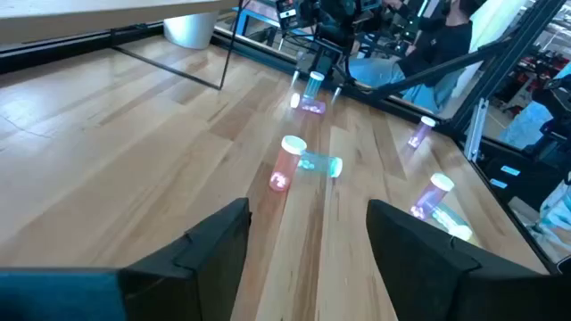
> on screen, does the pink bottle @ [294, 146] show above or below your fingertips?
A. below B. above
B. above
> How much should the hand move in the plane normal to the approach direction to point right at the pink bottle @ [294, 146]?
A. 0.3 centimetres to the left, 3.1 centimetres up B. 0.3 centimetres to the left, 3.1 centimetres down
B. 0.3 centimetres to the left, 3.1 centimetres down
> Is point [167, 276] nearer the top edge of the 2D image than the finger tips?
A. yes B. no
B. no
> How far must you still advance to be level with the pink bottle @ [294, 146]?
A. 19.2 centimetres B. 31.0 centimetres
A. 19.2 centimetres
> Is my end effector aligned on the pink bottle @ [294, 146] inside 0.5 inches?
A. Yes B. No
B. No
